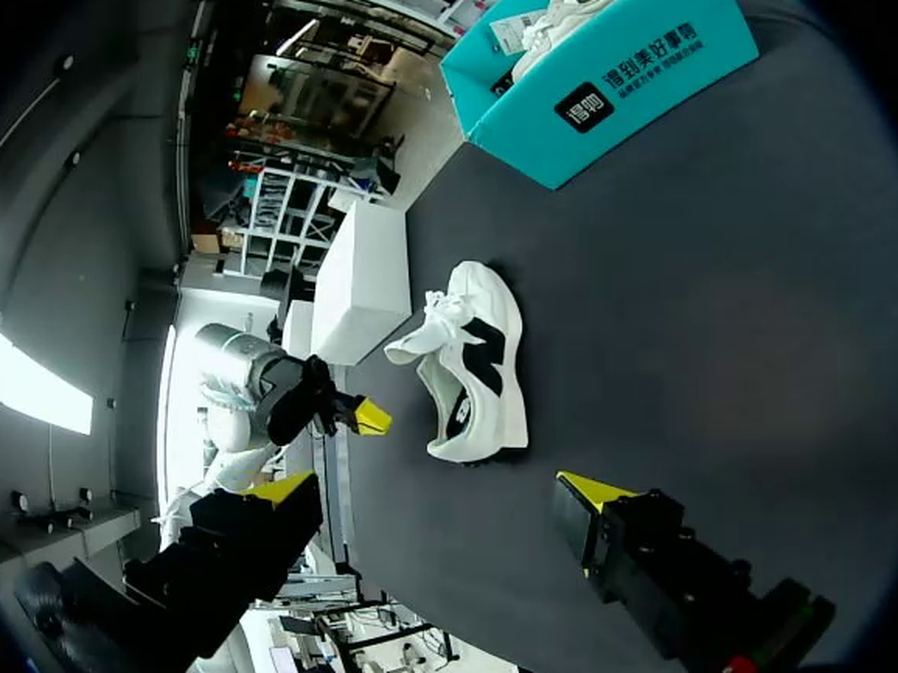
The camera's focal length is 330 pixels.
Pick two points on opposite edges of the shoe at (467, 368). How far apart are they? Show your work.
Physical size ≈ 23.1 cm
Edges: (435, 293), (502, 447)
Apparent size = √((502 − 435)² + (447 − 293)²) = 168 px
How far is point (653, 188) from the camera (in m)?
0.266
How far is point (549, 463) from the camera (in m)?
0.367
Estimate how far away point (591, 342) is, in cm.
33.7
